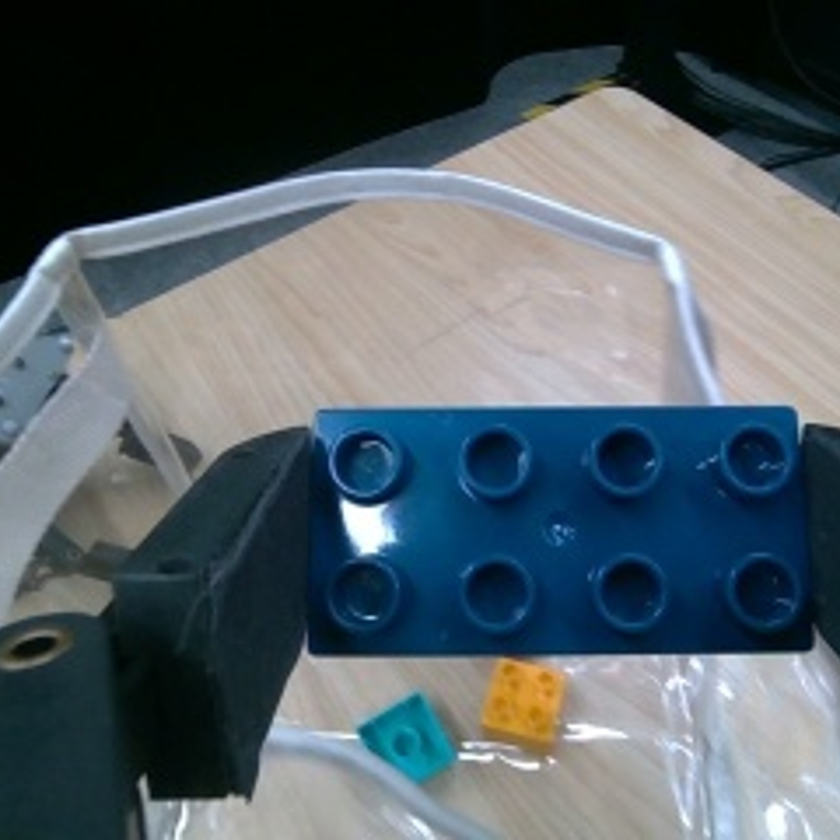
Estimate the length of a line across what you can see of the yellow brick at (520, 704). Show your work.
Real size ≈ 3.0 cm
Endpoints: (489, 697), (557, 713)
Size in pixels = √((557 − 489)² + (713 − 697)²) = 70 px
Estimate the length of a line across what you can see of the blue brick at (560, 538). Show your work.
Real size ≈ 3.0 cm
Endpoints: (560, 411), (560, 652)
Size in pixels = 652 − 411 = 241 px
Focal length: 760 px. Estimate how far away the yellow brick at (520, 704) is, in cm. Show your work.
Depth = focal length × real size / size in pixels = 760 × 3.0 / 70 = 32.6 cm
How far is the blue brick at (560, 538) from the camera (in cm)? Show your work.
Depth = focal length × real size / size in pixels = 760 × 3.0 / 241 = 9.5 cm
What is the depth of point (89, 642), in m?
0.062
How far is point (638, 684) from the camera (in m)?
0.350
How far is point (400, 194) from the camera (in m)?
0.267
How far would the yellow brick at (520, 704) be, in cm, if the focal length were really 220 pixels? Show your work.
Depth = focal length × real size / size in pixels = 220 × 3.0 / 70 = 9.4 cm
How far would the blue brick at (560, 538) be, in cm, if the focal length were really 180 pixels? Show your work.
Depth = focal length × real size / size in pixels = 180 × 3.0 / 241 = 2.2 cm
